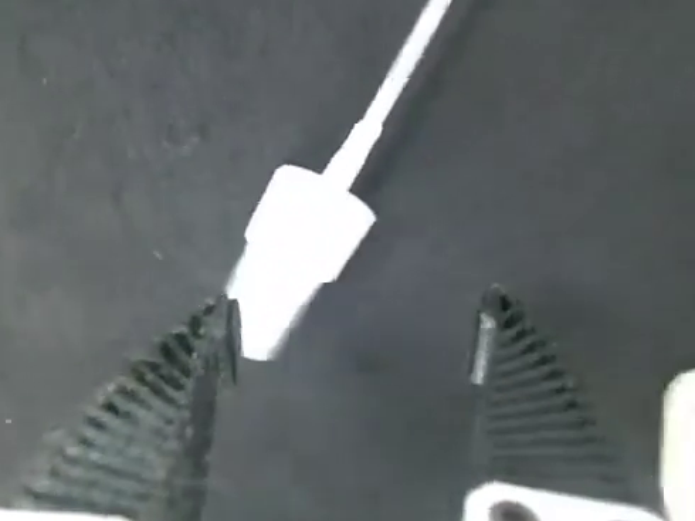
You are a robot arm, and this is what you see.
Input: How far does the camera sit from the spot at pixel (x=155, y=325) in centimetres?
Output: 16.1 cm.
Input: Tell me the distance from the viewpoint to the spot at pixel (x=589, y=452). [centimetres]
Output: 9.3 cm.
Input: Roughly how far is the spot at pixel (x=338, y=280) from the spot at pixel (x=159, y=144) in the actual scene in centimetres?
Output: 5.4 cm.
Input: What distance separates the spot at pixel (x=338, y=280) from the camera in centimetres?
Output: 15.7 cm.
Input: What's the z-distance of the spot at pixel (x=526, y=423) from the camera in centimetres?
Output: 9.7 cm.
Input: How much distance lies between the spot at pixel (x=526, y=423) and the spot at pixel (x=589, y=452), point to point in centimetres?
Output: 0.9 cm.
